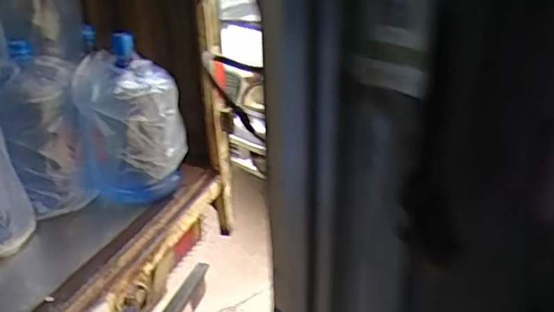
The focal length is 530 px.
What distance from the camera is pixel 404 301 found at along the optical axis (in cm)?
66.1

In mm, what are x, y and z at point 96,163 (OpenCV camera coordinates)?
(-566, 23, 1648)

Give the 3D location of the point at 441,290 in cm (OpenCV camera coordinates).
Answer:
(19.5, 15.8, 62.2)

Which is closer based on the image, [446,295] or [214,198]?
[446,295]

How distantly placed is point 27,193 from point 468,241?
1330mm

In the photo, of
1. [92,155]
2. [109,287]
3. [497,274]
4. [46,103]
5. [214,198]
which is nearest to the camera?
[497,274]

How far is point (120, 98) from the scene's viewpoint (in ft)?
4.772

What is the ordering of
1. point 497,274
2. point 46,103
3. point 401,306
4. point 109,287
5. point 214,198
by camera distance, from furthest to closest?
point 214,198 > point 46,103 > point 109,287 > point 401,306 > point 497,274

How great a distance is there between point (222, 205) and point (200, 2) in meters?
0.715

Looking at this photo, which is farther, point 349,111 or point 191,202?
point 191,202

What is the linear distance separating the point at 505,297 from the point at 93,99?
1.231m

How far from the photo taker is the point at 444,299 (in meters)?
0.632

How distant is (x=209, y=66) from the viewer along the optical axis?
1.748 m

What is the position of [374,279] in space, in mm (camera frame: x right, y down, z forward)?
(121, 154, 655)

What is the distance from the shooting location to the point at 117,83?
1.484m

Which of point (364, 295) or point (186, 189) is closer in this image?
point (364, 295)

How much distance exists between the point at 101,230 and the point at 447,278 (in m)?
1.102

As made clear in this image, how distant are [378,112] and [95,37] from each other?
133.7 centimetres

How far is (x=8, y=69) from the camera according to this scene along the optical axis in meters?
1.494

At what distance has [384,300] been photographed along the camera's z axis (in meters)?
0.676

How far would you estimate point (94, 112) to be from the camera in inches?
59.93

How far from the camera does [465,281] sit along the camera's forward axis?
59.8 cm

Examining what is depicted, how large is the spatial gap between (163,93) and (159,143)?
0.144m
